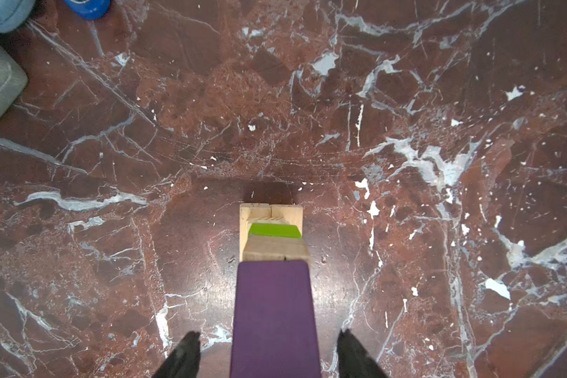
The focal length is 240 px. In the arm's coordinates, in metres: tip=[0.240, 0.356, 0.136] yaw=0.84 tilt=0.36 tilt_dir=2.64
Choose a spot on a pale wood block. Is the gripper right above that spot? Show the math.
Pale wood block: pixel (252, 210)
Going straight down, the gripper lands at: (263, 343)
Error right in the picture ≈ -0.017 m
Error up in the picture ≈ 0.037 m
Picture right, in the arm's axes = (cos(yaw), sin(yaw)) = (cos(0.84), sin(0.84)) = (0.667, 0.745)
Picture up, in the arm's axes = (-sin(yaw), cos(yaw)) = (-0.745, 0.667)
Move = error right × picture right + error up × picture up = -0.017 × (0.667, 0.745) + 0.037 × (-0.745, 0.667) = (-0.039, 0.012) m
Goal = tip + move = (0.240, 0.356) + (-0.039, 0.012) = (0.201, 0.368) m
Distance to move = √((-0.039)² + 0.012²) = 0.041 m
Lined up (within 0.02 m)? 0.041 ≥ 0.02, so no
